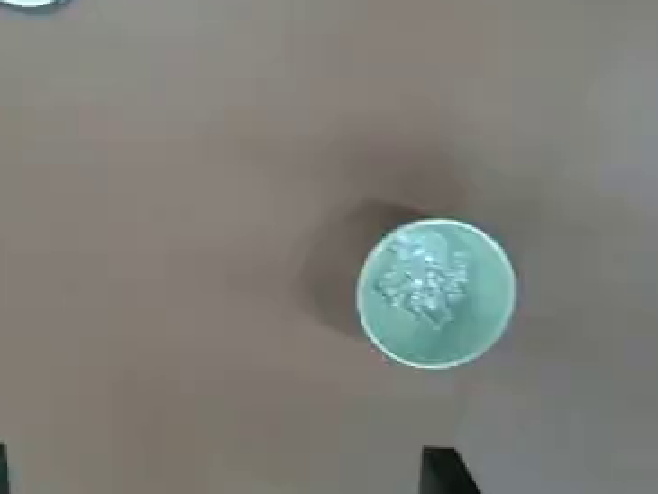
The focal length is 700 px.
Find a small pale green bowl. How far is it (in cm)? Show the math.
Position in the image: (406, 338)
Edge pixels: (357, 293), (514, 293)
Size in pixels = 514 - 357 = 157 px
Actual size ≈ 12.0 cm
Depth = focal length * actual size / size in pixels = 700 * 12.0 / 157 = 53.5 cm
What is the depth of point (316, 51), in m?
0.55
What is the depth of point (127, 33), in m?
0.55
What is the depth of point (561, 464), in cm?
62.9
